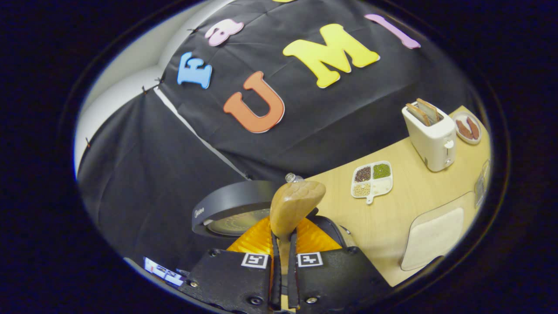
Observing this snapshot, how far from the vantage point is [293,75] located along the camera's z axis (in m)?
0.51

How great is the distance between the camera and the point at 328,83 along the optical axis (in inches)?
19.00

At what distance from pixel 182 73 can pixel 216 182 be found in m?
0.87

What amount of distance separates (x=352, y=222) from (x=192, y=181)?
954mm

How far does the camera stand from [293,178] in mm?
482

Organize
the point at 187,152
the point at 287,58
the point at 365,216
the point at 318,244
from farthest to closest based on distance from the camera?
1. the point at 187,152
2. the point at 287,58
3. the point at 365,216
4. the point at 318,244

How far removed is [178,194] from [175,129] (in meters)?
0.57

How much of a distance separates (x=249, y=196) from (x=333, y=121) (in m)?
0.56

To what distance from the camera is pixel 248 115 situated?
670 mm

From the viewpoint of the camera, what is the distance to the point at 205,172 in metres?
0.80

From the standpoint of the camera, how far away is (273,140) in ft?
2.35

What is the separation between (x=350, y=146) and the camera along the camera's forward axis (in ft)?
1.99

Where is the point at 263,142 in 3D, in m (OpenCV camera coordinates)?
(-0.090, -0.109, 0.741)

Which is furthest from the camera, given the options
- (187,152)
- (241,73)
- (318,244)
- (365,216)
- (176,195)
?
(176,195)

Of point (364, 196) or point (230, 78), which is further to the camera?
point (230, 78)

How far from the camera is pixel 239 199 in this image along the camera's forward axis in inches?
5.88

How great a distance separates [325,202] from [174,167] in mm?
976

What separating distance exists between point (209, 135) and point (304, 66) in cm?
65.1

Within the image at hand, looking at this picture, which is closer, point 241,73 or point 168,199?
point 241,73

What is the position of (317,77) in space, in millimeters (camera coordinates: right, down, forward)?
(159, -401, 484)

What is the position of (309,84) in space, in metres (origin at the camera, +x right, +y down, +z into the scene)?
(0.127, -0.371, 0.513)

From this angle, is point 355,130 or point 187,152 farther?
point 187,152

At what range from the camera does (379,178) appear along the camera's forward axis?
0.40m
